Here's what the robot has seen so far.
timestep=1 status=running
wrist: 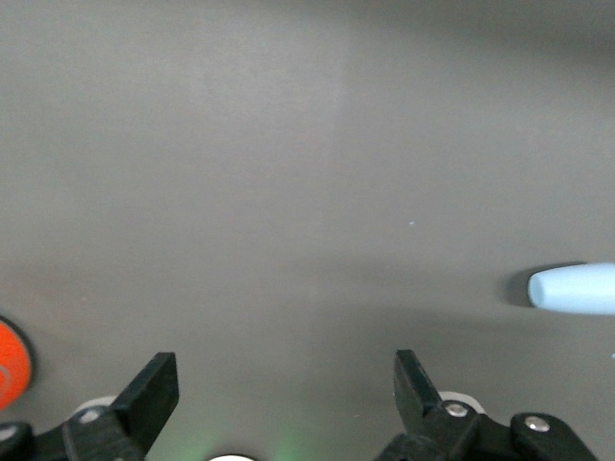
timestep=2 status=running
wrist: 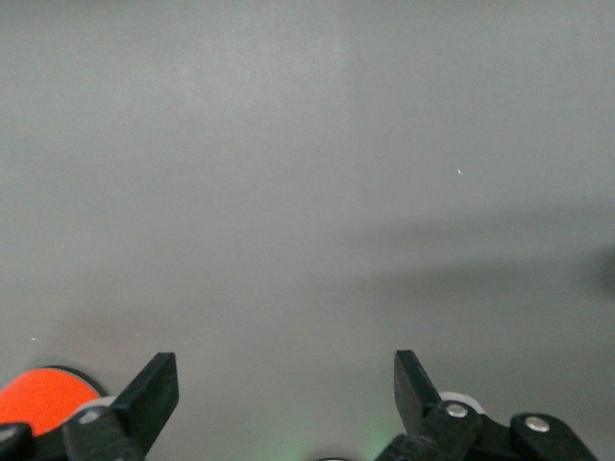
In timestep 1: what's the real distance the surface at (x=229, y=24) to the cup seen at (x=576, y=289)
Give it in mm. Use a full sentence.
Going straight from the surface at (x=229, y=24) to the cup seen at (x=576, y=289) covers 627 mm.
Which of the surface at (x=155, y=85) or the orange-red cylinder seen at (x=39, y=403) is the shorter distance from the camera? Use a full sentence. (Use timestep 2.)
Checking the surface at (x=155, y=85) against the orange-red cylinder seen at (x=39, y=403), the one with less depth is the surface at (x=155, y=85).
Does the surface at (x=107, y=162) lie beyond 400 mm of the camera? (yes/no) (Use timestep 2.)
yes
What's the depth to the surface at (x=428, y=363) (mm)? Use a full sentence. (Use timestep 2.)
As far as I can tell, the surface at (x=428, y=363) is 573 mm from the camera.
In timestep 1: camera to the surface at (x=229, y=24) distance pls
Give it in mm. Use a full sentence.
The camera's distance to the surface at (x=229, y=24) comes out to 524 mm.
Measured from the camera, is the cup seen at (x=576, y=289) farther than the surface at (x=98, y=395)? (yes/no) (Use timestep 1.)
no
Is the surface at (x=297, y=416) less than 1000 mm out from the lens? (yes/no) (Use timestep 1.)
yes
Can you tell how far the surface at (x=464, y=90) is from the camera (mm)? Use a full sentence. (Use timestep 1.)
Along the camera's viewing axis, the surface at (x=464, y=90) is 536 mm out.
